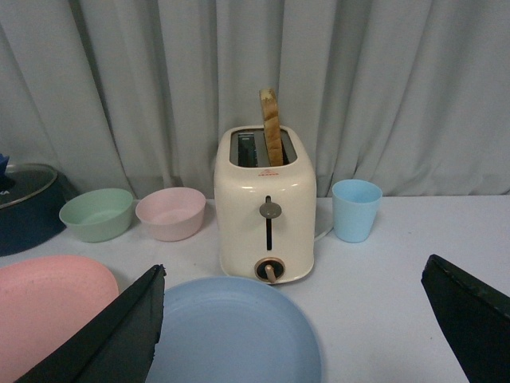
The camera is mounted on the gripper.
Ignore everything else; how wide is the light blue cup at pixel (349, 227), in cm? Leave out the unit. 6.3
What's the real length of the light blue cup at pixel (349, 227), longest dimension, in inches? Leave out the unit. 4.0
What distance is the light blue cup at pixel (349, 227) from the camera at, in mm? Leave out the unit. 495
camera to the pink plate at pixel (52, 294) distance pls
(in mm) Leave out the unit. 424
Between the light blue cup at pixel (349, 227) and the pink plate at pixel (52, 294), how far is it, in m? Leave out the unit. 0.435
